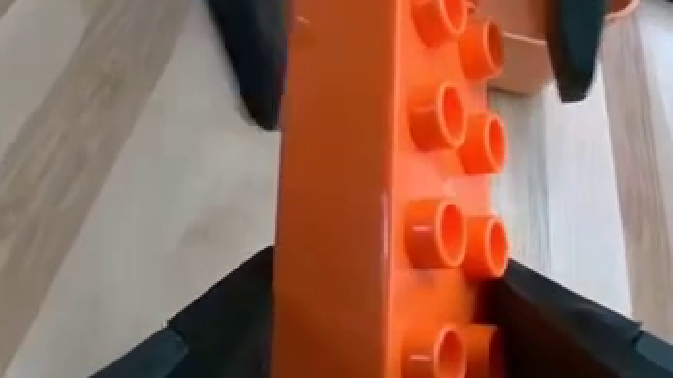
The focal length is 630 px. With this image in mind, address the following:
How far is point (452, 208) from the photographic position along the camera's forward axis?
0.090 meters

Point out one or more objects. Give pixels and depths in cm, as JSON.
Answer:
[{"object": "orange brick", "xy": [386, 194], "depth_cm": 8.7}]

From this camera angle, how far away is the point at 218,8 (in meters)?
0.106

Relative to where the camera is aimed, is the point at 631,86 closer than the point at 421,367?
No

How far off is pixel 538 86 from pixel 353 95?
308 millimetres

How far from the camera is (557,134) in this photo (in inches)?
14.88

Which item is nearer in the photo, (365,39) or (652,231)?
(365,39)

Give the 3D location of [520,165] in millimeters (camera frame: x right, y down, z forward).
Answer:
(103, -13, 356)

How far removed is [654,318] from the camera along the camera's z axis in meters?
0.316

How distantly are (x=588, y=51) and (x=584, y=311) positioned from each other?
0.039 metres

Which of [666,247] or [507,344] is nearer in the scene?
[507,344]

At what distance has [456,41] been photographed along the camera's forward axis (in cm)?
10.5

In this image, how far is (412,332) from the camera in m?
0.087

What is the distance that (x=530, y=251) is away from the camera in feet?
1.059

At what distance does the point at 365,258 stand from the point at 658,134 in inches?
14.72

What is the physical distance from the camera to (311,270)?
0.297 feet

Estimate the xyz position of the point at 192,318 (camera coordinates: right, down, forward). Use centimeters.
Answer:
(-1.8, 1.6, 7.8)

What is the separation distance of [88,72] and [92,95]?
1.6 centimetres
